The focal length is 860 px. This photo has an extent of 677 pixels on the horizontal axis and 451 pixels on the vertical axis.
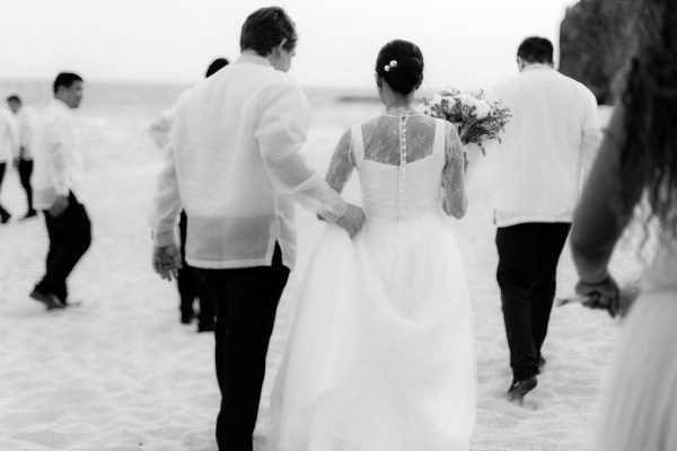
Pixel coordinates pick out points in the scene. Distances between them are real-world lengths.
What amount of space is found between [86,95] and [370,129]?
7311 cm

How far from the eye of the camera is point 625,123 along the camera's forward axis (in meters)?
1.70

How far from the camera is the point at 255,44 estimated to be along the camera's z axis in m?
3.90

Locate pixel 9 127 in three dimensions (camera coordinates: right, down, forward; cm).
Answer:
(-535, -159, 1397)

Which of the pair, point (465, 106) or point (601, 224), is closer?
point (601, 224)

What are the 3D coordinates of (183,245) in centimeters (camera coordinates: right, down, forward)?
(-121, 15, 670)

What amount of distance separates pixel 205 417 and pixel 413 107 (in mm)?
2196

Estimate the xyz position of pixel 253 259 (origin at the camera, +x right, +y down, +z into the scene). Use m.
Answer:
(-0.39, 0.16, 3.90)

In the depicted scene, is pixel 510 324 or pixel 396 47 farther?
pixel 510 324

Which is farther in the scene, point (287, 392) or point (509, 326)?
point (509, 326)

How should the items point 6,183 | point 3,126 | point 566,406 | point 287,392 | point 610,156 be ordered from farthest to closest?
1. point 6,183
2. point 3,126
3. point 566,406
4. point 287,392
5. point 610,156

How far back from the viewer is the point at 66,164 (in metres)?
7.52

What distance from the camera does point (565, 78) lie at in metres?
5.34

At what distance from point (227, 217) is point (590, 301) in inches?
86.1

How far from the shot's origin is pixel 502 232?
17.9 feet

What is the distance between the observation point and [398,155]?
13.5 ft

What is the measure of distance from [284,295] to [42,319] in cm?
239

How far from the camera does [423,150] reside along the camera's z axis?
4113 mm

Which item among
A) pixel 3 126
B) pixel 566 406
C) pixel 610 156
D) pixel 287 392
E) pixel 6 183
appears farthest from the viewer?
pixel 6 183

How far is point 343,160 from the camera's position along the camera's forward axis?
415 cm

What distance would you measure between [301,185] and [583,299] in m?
1.90

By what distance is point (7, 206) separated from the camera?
16.5 m

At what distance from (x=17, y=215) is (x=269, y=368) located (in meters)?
10.4
